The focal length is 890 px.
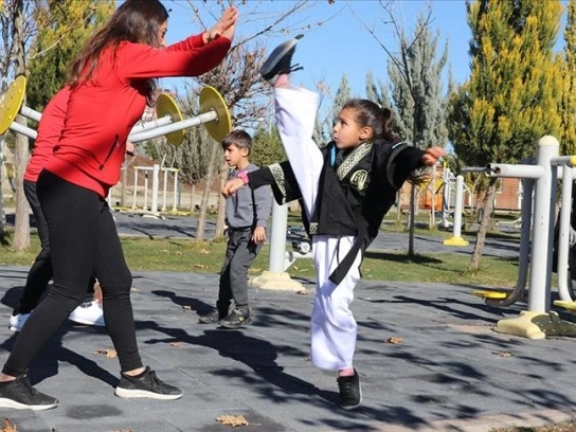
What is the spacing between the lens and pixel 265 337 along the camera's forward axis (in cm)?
653

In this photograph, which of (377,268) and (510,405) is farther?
(377,268)

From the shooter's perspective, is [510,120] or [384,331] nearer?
[384,331]

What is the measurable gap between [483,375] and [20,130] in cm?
451

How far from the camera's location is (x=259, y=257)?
15.5 m

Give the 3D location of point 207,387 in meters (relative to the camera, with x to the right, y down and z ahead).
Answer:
(-0.42, 0.89, 4.67)

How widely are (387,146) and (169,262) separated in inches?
374

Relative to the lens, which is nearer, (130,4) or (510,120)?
(130,4)

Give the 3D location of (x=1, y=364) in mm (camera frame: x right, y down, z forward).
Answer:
(-1598, 830, 5010)

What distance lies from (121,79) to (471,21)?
505 inches

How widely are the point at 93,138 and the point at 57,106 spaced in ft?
6.03

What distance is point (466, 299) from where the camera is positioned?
10.6m

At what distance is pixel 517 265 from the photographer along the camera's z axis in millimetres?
17547

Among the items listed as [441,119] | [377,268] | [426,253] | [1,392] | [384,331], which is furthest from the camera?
[441,119]

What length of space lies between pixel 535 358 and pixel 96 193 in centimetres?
355

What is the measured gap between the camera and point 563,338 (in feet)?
24.4

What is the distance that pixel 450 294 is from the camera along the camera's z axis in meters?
11.0

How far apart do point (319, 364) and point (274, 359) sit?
1186 mm

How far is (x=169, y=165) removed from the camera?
39.6 metres

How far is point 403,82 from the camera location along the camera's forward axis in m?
29.4

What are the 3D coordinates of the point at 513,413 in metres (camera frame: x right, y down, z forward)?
(1.10, 0.96, 4.36)

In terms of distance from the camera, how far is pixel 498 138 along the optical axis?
1573 cm

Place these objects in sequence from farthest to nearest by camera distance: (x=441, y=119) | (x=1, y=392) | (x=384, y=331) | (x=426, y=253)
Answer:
(x=441, y=119), (x=426, y=253), (x=384, y=331), (x=1, y=392)
